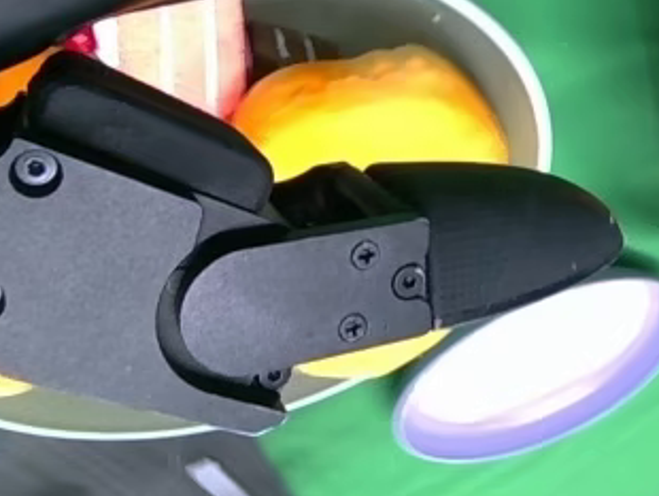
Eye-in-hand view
Query: How far back from the lens is pixel (75, 473), in mm? Tell me briefly.
Result: Maybe 1825 mm.
Query: What's the depth of pixel (611, 92) in this frame, in mm? Tell me briefly.
Result: 377 mm or so.
Query: Pixel (464, 450) is how far from the camera, in mm? Tell me briefly.
Result: It's 592 mm away.
Query: Pick the nearer of pixel (609, 426) and pixel (398, 414). Tell me briefly.
Result: pixel (398, 414)
Query: Could you estimate how far pixel (494, 382) is from the camera, in mm? Tell me briefly.
Result: 572 mm from the camera.
